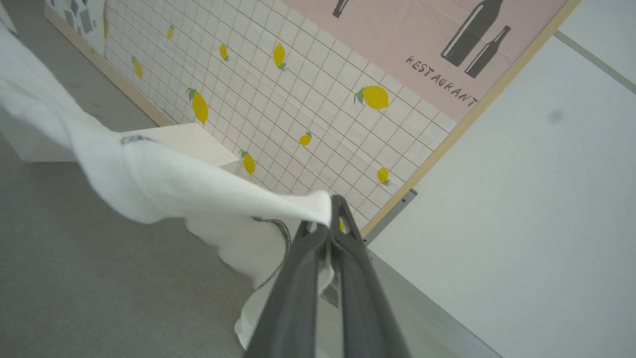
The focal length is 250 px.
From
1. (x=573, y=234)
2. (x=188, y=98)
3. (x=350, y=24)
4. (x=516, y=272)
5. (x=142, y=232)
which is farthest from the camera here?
(x=188, y=98)

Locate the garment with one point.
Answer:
(164, 183)

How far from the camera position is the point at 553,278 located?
2.252 ft

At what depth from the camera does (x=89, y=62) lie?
1.045 m

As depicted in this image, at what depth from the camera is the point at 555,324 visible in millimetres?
718

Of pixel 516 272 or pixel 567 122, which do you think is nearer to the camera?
pixel 567 122

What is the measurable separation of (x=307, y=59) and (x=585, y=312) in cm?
108.3

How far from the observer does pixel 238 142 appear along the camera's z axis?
0.810 metres

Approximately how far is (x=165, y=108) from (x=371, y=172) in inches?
31.89

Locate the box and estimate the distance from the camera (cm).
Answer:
[193,141], 78.5 cm

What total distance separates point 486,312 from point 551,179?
48.6 centimetres

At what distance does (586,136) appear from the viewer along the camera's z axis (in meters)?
0.569

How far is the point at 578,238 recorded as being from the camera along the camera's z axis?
63.4 centimetres

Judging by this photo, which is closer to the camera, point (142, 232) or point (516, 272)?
point (142, 232)

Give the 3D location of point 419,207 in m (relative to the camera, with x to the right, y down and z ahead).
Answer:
(0.331, 0.097, 0.794)

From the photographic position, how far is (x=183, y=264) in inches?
10.65

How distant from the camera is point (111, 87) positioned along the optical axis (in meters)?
1.001

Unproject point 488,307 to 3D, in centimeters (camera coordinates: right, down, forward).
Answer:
(57.2, 43.3, 79.5)

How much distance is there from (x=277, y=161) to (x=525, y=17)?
65.9 centimetres
